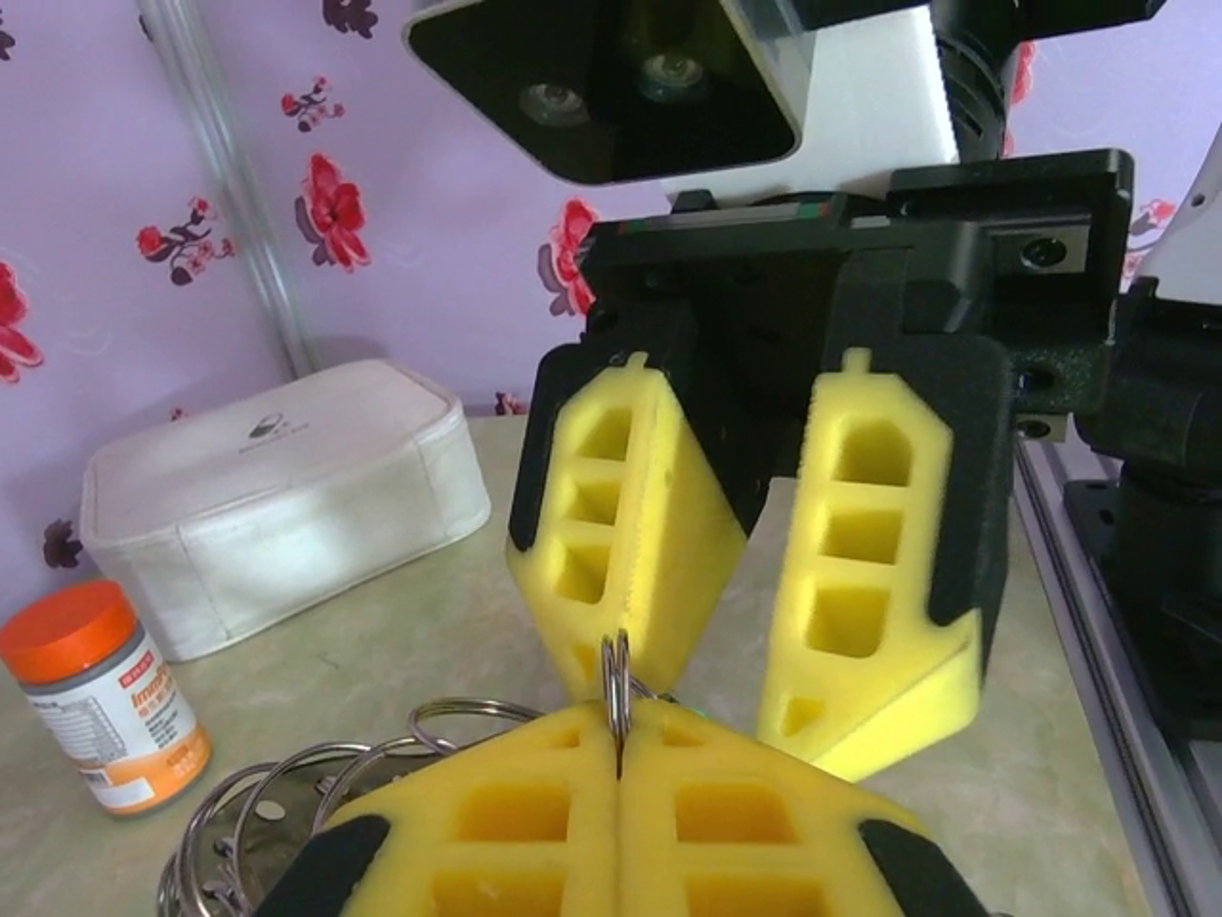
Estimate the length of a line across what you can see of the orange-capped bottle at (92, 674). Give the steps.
Actual size ≈ 11.4 cm
Edges: (44, 598), (171, 798)
Apparent size = √((171 - 44)² + (798 - 598)²) = 237 px
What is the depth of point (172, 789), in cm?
36.7
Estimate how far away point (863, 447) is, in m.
0.112
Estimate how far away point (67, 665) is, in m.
0.326
